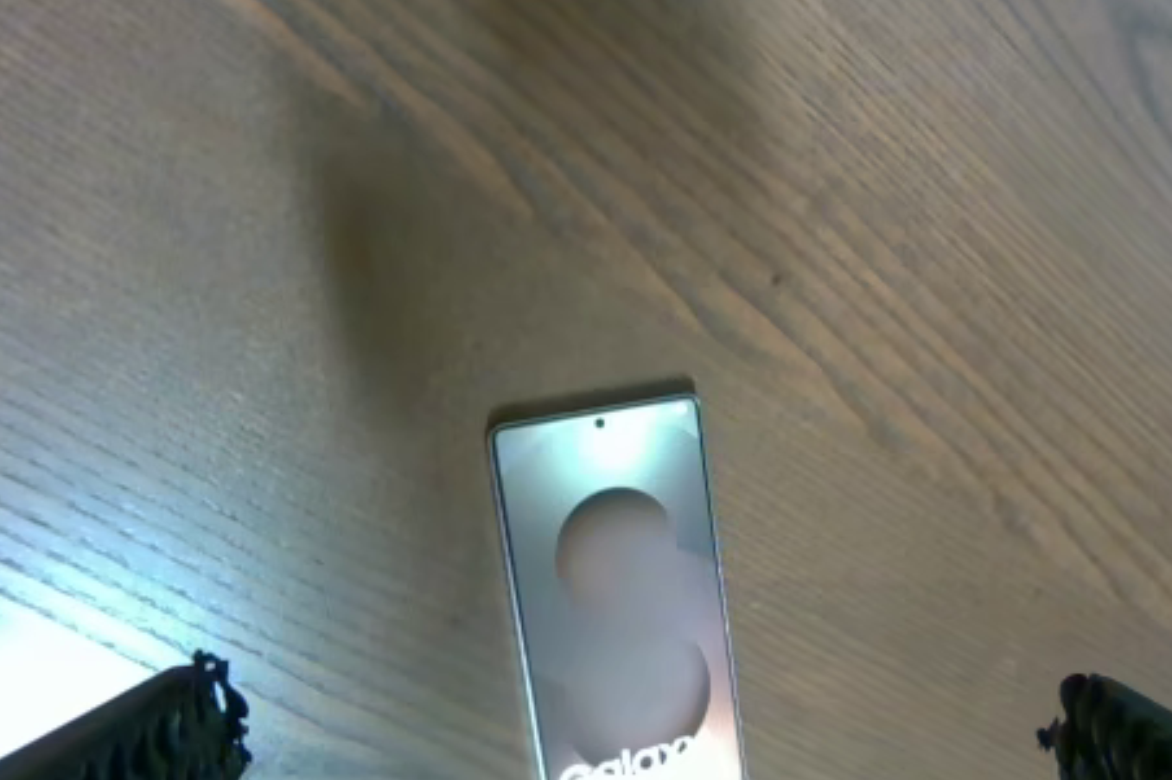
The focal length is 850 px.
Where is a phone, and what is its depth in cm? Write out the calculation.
Position in the image: (600, 470)
Edges: (519, 649), (726, 618)
Apparent span = √((726 − 519)² + (649 − 618)²) = 209 px
Real span ≈ 7.7 cm
Depth = focal length × real span / apparent span = 850 × 7.7 / 209 = 31.3 cm
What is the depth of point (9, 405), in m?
0.231
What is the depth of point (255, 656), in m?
0.259
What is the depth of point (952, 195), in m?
0.367
